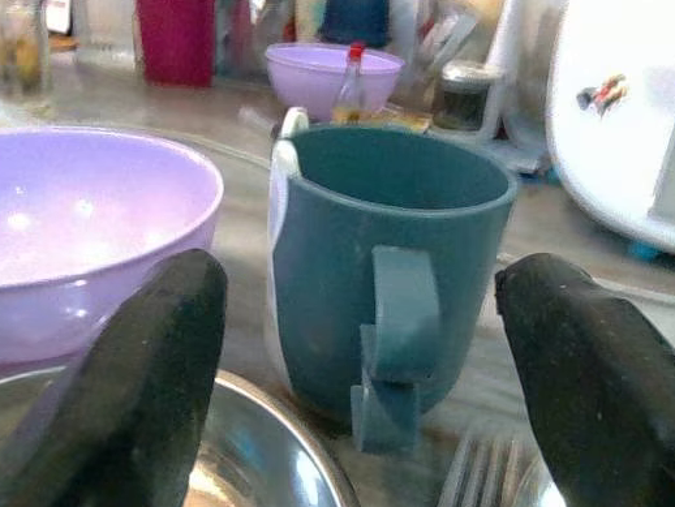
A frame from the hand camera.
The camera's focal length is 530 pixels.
Query: So how far away from us is the point at x=395, y=476 in this picture? Tell me briefly.
Result: Approximately 0.162 meters.
Query: The point at x=116, y=64 or the point at x=576, y=164: which one is farther away from the camera? Answer in a sentence.
Result: The point at x=116, y=64 is the farther one.
Query: What's the range from the camera to the point at x=524, y=372? Answer in a sentence.
Result: Its depth is about 0.090 meters.
Query: Estimate the camera's range to the point at x=249, y=43. Tell me briefly.
Result: Depth: 0.658 meters.
Query: For this image, determine the depth of the point at x=220, y=433. Answer in a sentence.
Result: I'd estimate 0.149 meters.
Query: Estimate depth: the point at x=653, y=357. Answer in a sentence.
Result: Its depth is about 0.063 meters.
Query: Estimate the distance that separates the point at x=220, y=433 and the point at x=395, y=476. Tell me briefly.
Result: Around 0.055 meters.
Query: how far apart the point at x=576, y=164 and the point at x=116, y=64
Answer in a sentence.
Result: That's roughly 0.600 meters.
